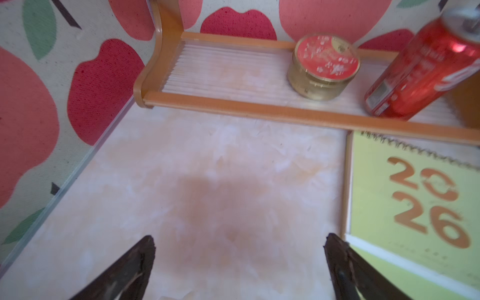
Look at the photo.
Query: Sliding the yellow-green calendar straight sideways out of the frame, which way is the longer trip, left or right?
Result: left
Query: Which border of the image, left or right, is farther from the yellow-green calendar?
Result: left
